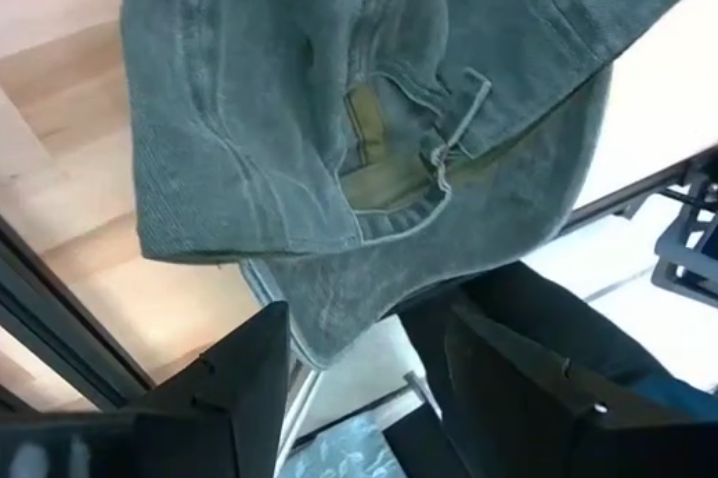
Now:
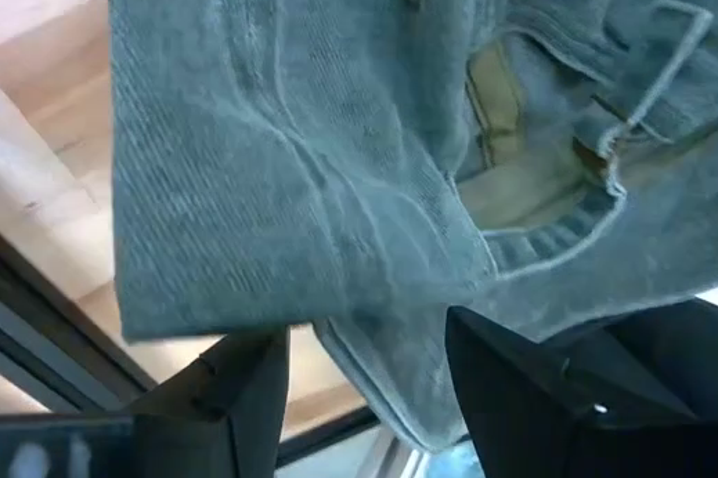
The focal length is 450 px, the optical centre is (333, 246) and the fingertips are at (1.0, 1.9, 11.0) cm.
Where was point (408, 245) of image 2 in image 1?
[300, 215]
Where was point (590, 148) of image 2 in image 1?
[426, 158]
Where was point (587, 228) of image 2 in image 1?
[427, 212]
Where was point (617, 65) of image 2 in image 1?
[445, 103]
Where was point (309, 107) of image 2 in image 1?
[239, 122]
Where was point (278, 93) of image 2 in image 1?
[220, 113]
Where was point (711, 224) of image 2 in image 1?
[510, 213]
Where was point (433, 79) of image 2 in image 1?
[322, 108]
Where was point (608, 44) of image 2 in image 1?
[440, 89]
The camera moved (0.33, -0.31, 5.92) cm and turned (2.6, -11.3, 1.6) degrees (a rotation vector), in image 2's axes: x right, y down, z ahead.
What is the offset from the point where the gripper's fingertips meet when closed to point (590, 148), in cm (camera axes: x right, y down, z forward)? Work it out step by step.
Same point in image 1: (426, 158)
Lens distortion: small
With the camera's turn undone = (426, 158) rotated by (-2.6, 11.3, -1.6) degrees = (520, 170)
Disparity in x = 520 - 590 = -70 px
Pixels from centre = 520 - 333 = 187 px
Depth = (focal length * move right - pixels from centre * move ahead) / disparity = (450 * 0.33 - 187 * 5.92) / (-70) = (148.5 - 1107.04) / (-70) = -958.54 / (-70) = 13.7 cm
Right of the camera = (x - centre x) * depth / focal length = (590 - 333) * 13.7 / 450 = 7.8 cm
Down from the camera = (y - centre y) * depth / focal length = (148 - 246) * 13.7 / 450 = -3.0 cm
From the fingertips = (right, down, depth) - fingertips = (7.8, -3.0, 13.7) - (1.0, 1.9, 11.0) = (6.8, -4.9, 2.7) cm
Would closing now pinch that exact spot? no
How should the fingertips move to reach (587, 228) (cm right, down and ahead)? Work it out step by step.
Same point in image 1: (427, 212)
Lens distortion: small
With the camera's turn undone = (427, 212) rotated by (-2.6, 11.3, -1.6) degrees = (524, 227)
Disparity in x = 524 - 587 = -63 px
Pixels from centre = 524 - 333 = 191 px
Depth = (focal length * move right - pixels from centre * move ahead) / disparity = (450 * 0.33 - 191 * 5.92) / (-63) = (148.5 - 1130.72) / (-63) = -982.22 / (-63) = 15.6 cm
Right of the camera = (x - centre x) * depth / focal length = (587 - 333) * 15.6 / 450 = 8.8 cm
Down from the camera = (y - centre y) * depth / focal length = (228 - 246) * 15.6 / 450 = -0.6 cm
From the fingertips = (right, down, depth) - fingertips = (8.8, -0.6, 15.6) - (1.0, 1.9, 11.0) = (7.8, -2.5, 4.6) cm
Would closing now pinch that exact spot? no
